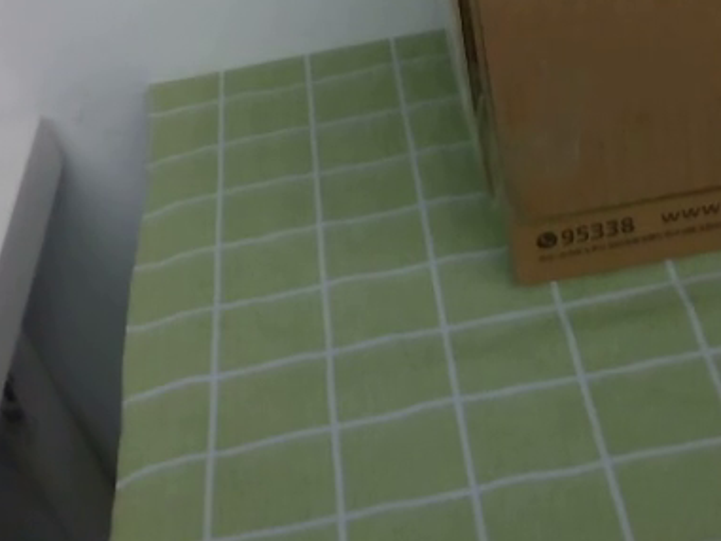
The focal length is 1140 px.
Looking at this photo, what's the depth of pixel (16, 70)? I'd say 67.1 cm.
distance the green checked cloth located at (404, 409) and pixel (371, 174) 16.1 cm or so.
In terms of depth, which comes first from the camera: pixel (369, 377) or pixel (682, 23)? That's pixel (682, 23).
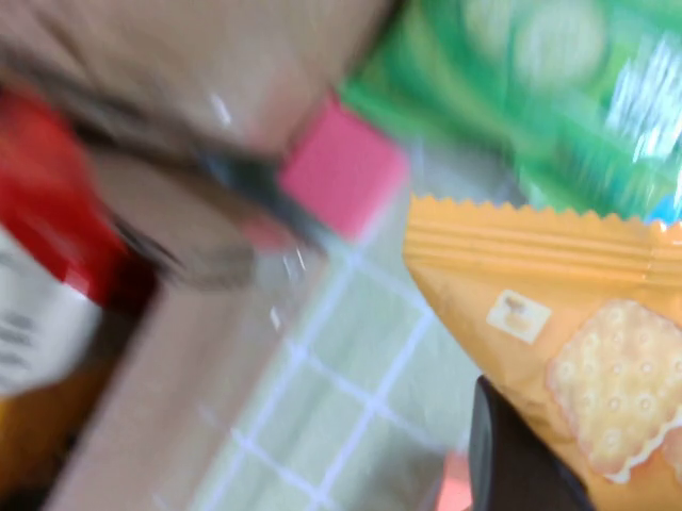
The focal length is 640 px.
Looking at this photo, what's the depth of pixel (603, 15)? I'd say 23.4 cm.
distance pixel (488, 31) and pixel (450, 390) 15.6 cm or so.
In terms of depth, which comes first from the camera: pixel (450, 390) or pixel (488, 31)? That's pixel (488, 31).
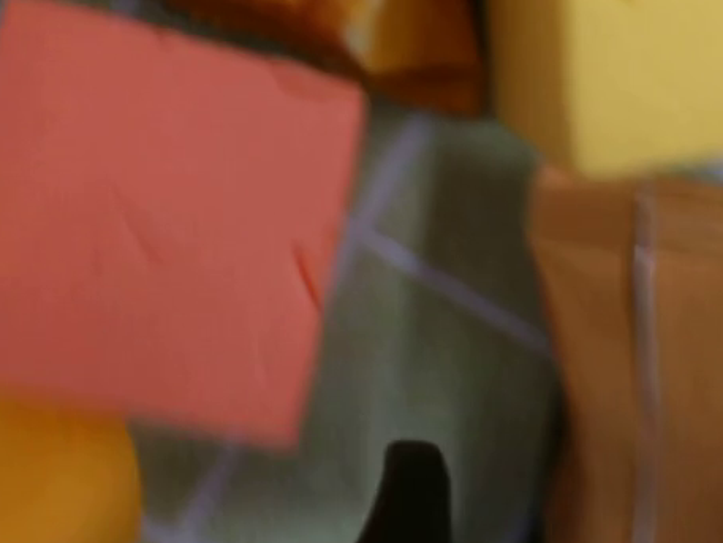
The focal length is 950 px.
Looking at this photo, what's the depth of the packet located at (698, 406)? I'd say 15.3 cm.
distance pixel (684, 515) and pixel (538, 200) 5.5 cm or so.
